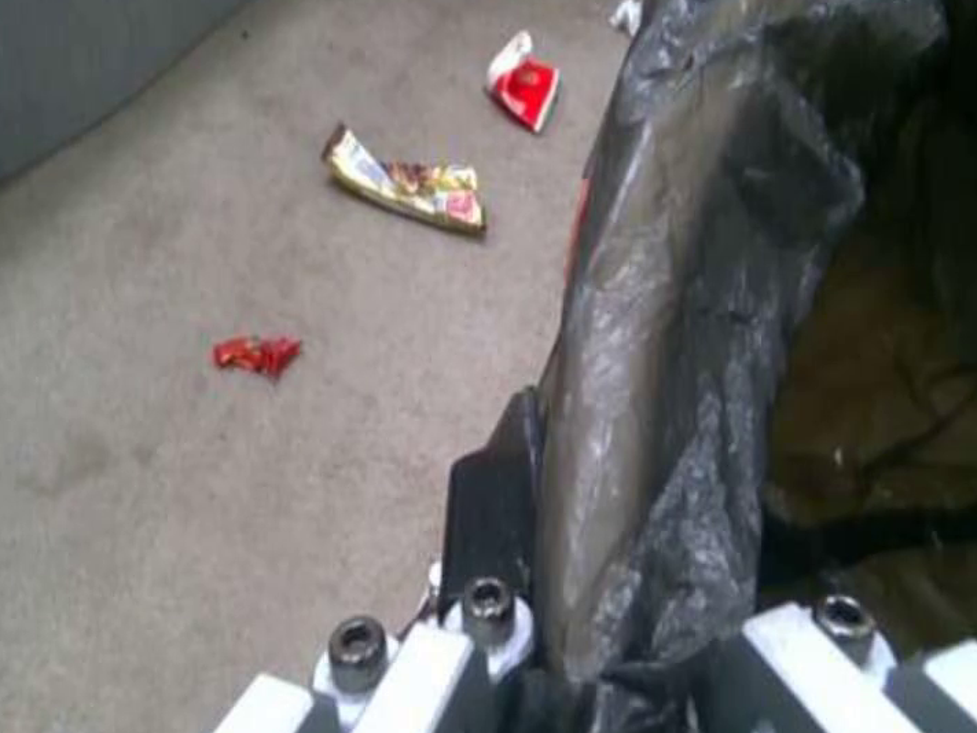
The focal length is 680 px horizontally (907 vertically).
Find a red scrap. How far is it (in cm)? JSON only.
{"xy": [257, 354], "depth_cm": 61.5}
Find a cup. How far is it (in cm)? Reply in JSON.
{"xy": [525, 83], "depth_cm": 98.8}
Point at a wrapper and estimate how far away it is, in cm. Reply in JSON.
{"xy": [404, 182], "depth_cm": 79.9}
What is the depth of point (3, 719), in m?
0.39
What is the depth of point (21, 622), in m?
0.42
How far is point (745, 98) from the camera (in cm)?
12.8
